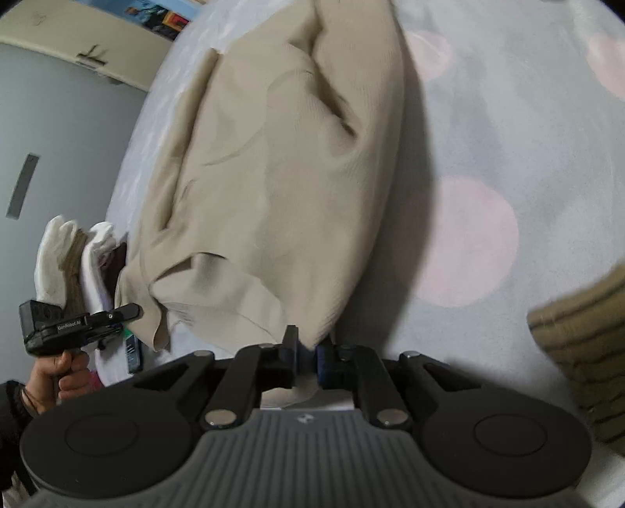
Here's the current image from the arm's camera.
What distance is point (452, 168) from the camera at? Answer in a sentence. Measured from the camera, point (452, 168) is 0.138 m away.
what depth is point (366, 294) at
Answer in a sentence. The camera sees point (366, 294) at a depth of 0.159 m.
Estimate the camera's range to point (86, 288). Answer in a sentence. The distance between the camera and point (86, 288) comes out to 0.426 m.
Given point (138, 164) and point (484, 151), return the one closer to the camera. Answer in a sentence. Of point (138, 164) and point (484, 151), the one in front from the camera's view is point (484, 151).
